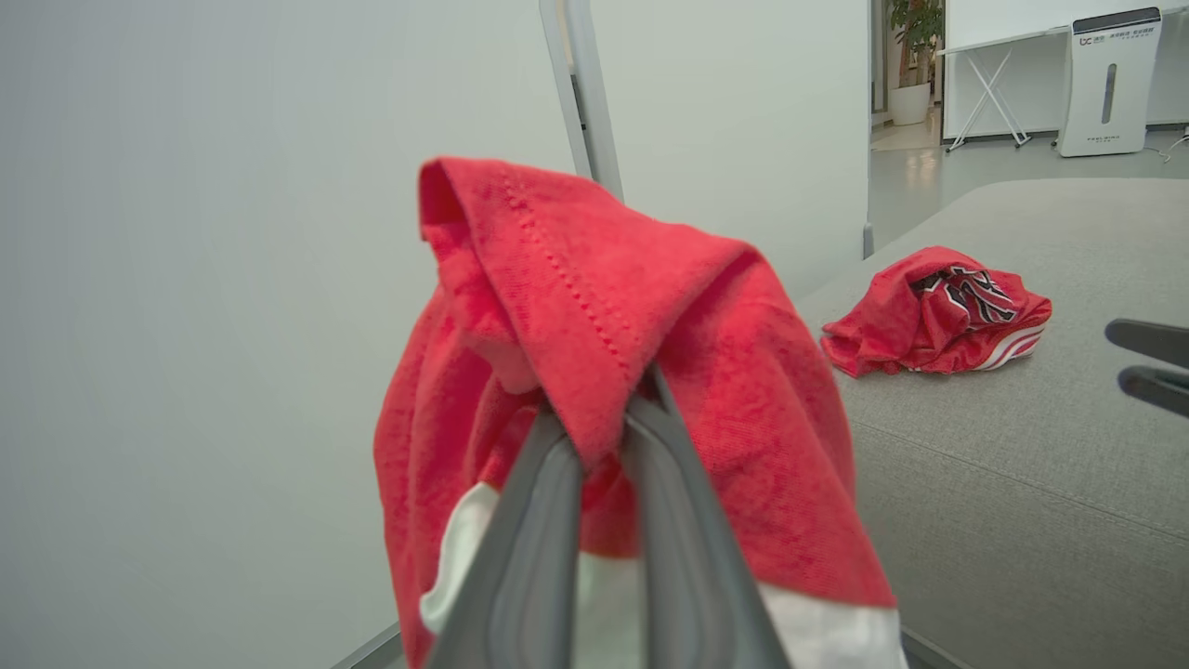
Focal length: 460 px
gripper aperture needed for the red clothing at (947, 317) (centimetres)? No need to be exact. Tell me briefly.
To fit around the red clothing at (947, 317), the fingers should spread 12 centimetres.

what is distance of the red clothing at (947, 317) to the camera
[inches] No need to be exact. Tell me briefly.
The range from the camera to the red clothing at (947, 317) is 16 inches.

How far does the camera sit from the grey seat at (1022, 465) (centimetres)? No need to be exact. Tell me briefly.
The grey seat at (1022, 465) has a depth from the camera of 35 centimetres.

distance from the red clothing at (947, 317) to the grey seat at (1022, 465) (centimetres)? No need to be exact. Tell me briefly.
Between the red clothing at (947, 317) and the grey seat at (1022, 465), the distance is 14 centimetres.

